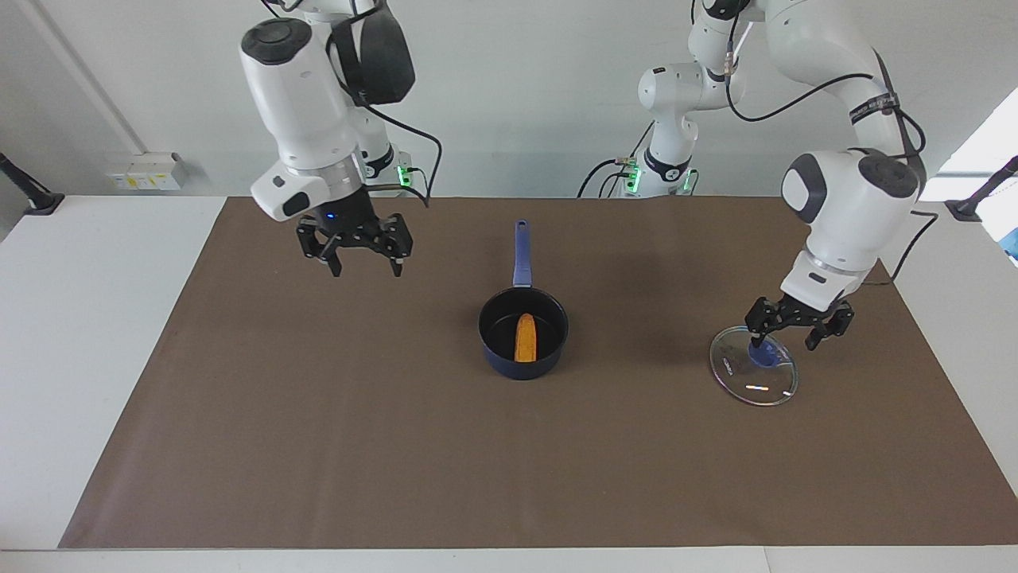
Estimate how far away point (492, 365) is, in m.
0.96
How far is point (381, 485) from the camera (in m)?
0.83
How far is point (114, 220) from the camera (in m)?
1.18
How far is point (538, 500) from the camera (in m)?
0.82
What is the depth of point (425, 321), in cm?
102.3
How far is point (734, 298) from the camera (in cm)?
106.2
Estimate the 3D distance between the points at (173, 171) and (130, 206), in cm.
81.6
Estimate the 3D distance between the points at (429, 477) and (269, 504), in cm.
26.4
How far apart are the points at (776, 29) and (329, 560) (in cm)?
106.3
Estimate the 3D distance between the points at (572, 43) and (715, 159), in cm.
78.6
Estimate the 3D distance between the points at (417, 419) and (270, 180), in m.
0.51
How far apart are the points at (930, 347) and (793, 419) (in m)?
0.37
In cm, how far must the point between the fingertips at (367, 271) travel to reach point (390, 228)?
11.6
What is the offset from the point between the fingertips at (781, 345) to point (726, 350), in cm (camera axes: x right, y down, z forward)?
-2.5, 2.8, 15.4
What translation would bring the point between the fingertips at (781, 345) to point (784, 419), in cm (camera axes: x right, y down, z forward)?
4.8, 14.5, 7.6
